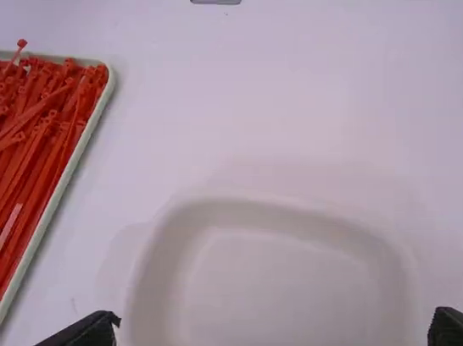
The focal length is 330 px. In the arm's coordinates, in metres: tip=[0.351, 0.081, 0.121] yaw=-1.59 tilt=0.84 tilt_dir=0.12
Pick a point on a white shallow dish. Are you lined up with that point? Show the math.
White shallow dish: at (12, 292)
Spot straight below the gripper: (310, 334)
Gap right in the image ~ -0.250 m
Gap up in the image ~ 0.035 m
Image right, in the arm's axes = (cos(yaw), sin(yaw)) = (cos(-1.59), sin(-1.59)) = (-0.019, -1.000)
Image up, in the arm's axes = (-sin(yaw), cos(yaw)) = (1.000, -0.019)
Move = gap right * image right + gap up * image up = -0.250 * (-0.019, -1.000) + 0.035 * (1.000, -0.019) = (0.040, 0.249) m
Goal = tip + move = (0.351, 0.081) + (0.040, 0.249) = (0.391, 0.330) m
Length of the move = sqrt(0.040**2 + 0.249**2) = 0.252 m
Lined up (within 0.02 m)? 0.252 >= 0.02, so no
